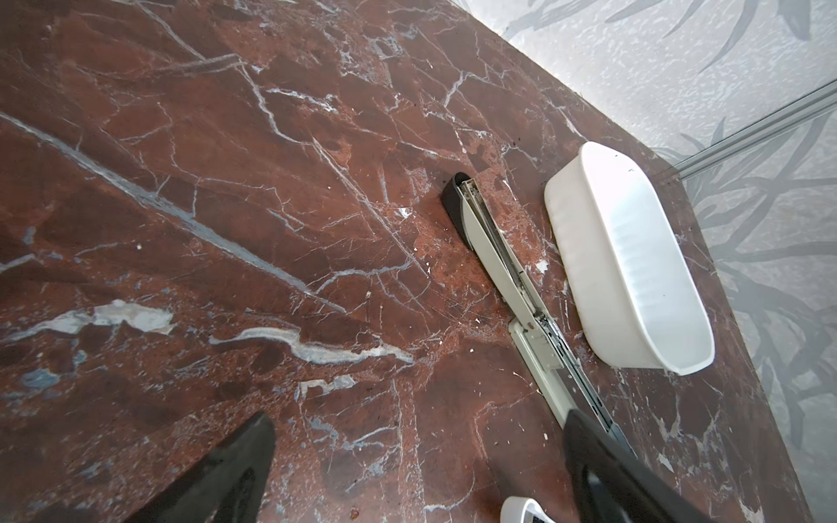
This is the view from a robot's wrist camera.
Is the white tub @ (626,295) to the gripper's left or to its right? Right.
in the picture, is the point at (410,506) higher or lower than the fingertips Lower.
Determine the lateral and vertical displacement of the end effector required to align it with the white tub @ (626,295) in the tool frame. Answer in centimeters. Right by 19.8 centimetres / down by 6.3 centimetres.
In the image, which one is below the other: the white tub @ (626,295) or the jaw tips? The jaw tips.
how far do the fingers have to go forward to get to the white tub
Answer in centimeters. Approx. 16.8 centimetres.
